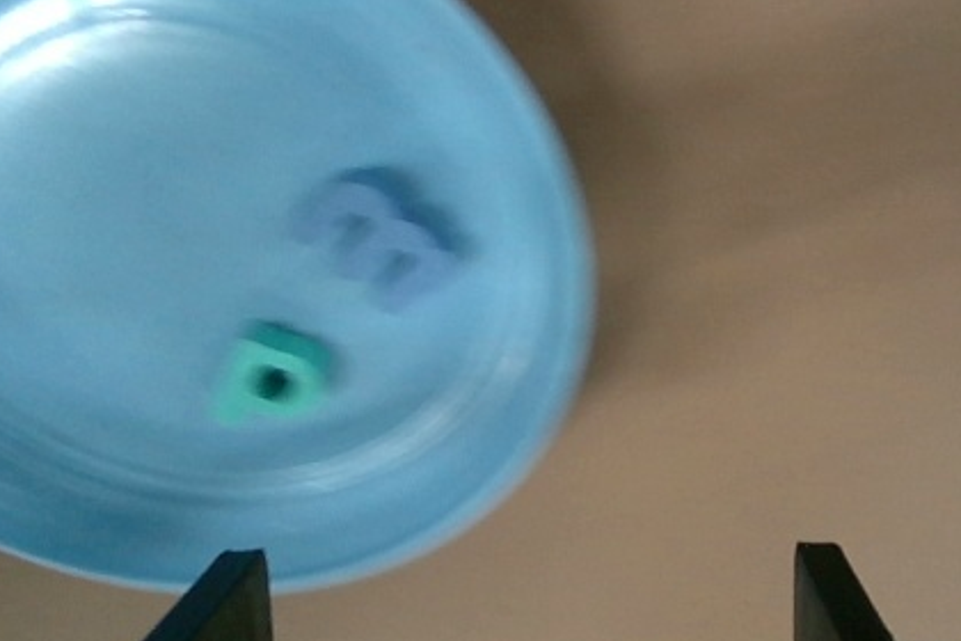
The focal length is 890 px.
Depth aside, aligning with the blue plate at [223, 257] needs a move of 8.4 centimeters to the left and 4.9 centimeters up.
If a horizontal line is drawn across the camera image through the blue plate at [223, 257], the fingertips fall below it.
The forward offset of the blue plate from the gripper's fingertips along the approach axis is 6.4 centimeters.
